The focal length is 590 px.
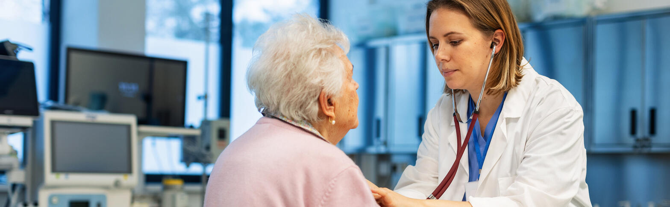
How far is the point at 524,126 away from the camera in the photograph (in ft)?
4.80

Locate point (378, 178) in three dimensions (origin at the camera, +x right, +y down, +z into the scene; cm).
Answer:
(38, 65, 508)

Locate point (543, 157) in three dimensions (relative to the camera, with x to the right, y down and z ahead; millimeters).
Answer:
(472, 122, 1340)

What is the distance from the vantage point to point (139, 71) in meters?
3.64

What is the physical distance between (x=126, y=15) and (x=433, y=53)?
133 inches

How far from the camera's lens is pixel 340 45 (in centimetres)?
126

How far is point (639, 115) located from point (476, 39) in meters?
3.11

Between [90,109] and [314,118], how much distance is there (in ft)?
8.74

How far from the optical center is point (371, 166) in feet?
16.8

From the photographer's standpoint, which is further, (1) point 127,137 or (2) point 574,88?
(2) point 574,88

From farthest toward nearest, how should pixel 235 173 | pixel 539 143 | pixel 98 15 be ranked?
pixel 98 15, pixel 539 143, pixel 235 173

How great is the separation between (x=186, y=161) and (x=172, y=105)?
442 millimetres

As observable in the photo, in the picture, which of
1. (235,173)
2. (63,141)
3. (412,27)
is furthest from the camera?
(412,27)

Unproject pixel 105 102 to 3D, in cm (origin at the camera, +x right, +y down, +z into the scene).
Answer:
(-136, -1, 351)

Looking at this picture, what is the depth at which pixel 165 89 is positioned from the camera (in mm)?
3715

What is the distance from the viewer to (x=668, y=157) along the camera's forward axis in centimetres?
418

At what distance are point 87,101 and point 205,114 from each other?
745 millimetres

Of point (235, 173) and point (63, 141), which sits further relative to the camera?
point (63, 141)

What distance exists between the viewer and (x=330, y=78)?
117 cm

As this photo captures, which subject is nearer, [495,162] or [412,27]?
[495,162]

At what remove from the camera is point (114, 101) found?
140 inches

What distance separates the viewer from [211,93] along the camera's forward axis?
209 inches

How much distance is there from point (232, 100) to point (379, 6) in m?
1.61
